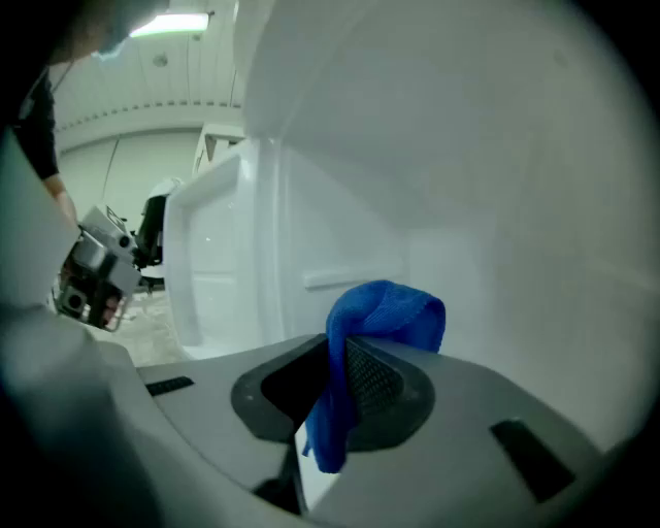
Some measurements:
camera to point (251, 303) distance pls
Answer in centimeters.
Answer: 15.6 centimetres
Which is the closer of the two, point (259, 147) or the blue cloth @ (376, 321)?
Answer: the blue cloth @ (376, 321)
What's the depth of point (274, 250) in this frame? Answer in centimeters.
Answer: 13.9 centimetres
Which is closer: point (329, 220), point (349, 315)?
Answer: point (349, 315)
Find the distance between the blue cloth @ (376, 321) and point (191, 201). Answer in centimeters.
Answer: 34.1 centimetres
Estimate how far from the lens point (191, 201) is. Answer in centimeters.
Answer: 21.4 centimetres
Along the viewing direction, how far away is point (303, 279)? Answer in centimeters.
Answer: 14.3 centimetres
